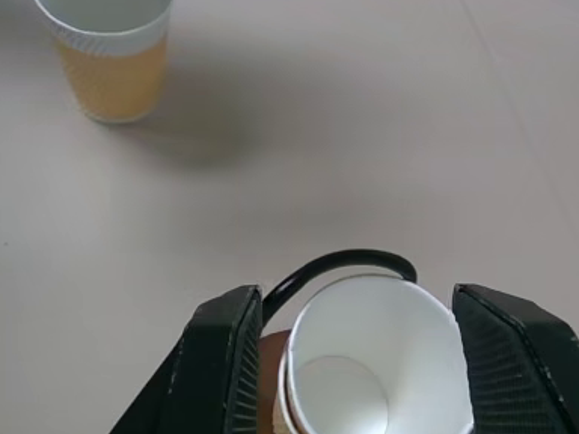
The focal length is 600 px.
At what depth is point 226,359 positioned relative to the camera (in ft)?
0.241

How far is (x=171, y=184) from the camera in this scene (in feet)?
1.182

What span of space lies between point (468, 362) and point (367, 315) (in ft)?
0.502

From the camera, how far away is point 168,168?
365 millimetres

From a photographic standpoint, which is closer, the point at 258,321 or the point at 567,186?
the point at 258,321

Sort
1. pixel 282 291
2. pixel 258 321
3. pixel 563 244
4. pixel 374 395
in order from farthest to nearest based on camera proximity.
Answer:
pixel 563 244, pixel 374 395, pixel 282 291, pixel 258 321

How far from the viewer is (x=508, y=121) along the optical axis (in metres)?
0.435

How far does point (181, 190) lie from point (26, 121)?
104 mm

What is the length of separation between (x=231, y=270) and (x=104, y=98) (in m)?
0.125

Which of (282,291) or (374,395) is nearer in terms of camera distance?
(282,291)

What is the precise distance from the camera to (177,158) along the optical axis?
369 mm

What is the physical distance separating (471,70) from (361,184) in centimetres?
14.9

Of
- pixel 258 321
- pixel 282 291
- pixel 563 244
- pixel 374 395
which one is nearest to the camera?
pixel 258 321

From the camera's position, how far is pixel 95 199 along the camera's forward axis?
347mm

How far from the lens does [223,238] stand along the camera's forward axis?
34.9cm

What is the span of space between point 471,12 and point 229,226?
28.5 centimetres

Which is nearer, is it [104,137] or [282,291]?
[282,291]

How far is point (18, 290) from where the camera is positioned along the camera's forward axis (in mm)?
316

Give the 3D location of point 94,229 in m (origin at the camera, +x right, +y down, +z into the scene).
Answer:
(-0.111, 0.007, 0.339)

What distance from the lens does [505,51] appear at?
1.547ft

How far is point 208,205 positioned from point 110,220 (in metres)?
0.057

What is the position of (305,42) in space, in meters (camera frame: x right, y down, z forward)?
(0.011, -0.126, 0.433)

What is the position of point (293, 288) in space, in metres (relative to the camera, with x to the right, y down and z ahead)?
(0.001, 0.026, 0.214)
